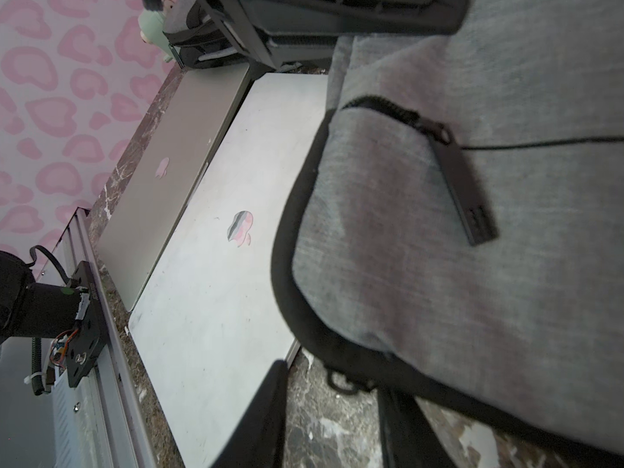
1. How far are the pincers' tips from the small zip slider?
6.9 cm
